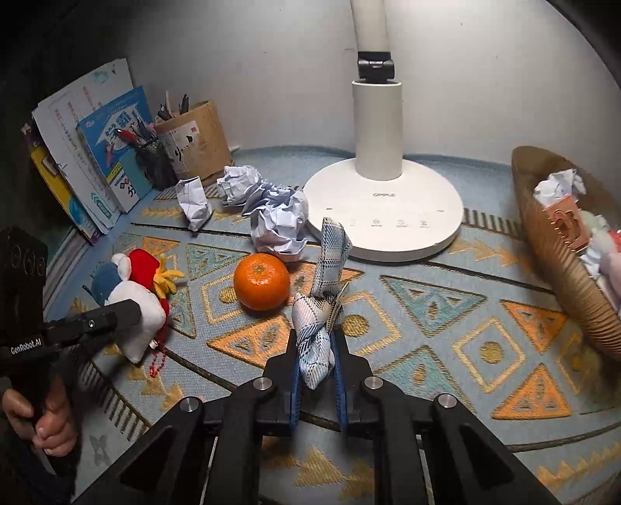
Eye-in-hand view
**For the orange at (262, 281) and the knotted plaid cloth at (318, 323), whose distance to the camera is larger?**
The orange.

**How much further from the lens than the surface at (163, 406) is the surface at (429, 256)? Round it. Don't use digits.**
Five centimetres.

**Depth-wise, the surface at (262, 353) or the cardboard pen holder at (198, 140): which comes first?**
The surface at (262, 353).

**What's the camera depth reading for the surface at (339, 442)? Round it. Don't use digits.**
Eleven centimetres.

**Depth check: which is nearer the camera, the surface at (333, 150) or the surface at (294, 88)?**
The surface at (294, 88).

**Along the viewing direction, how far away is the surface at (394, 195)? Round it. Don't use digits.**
Twenty-one centimetres.

